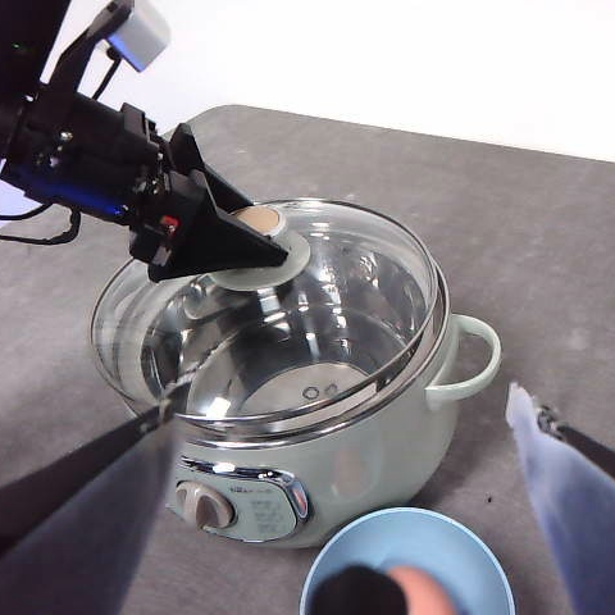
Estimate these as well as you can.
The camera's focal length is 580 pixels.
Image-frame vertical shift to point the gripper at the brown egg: down
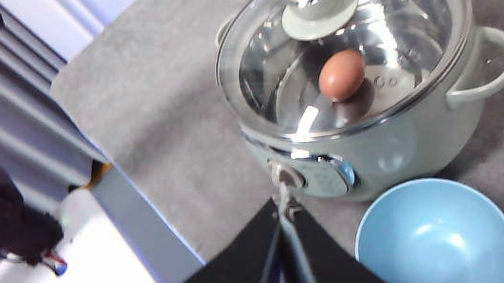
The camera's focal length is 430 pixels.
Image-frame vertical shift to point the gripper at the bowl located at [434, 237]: down
